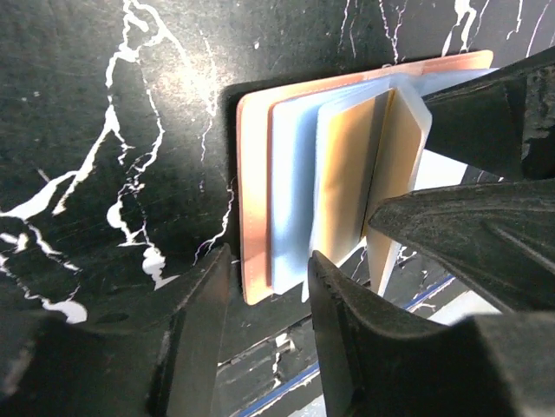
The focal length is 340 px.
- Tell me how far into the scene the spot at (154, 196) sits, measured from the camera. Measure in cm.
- I'd say 11.8 centimeters.
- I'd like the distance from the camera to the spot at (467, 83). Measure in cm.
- 14.3 centimeters or so.
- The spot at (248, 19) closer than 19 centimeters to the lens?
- Yes.
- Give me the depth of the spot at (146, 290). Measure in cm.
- The depth is 13.6 centimeters.
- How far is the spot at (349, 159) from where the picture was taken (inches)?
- Somewhere near 5.6 inches.
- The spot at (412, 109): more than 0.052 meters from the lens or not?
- Yes.
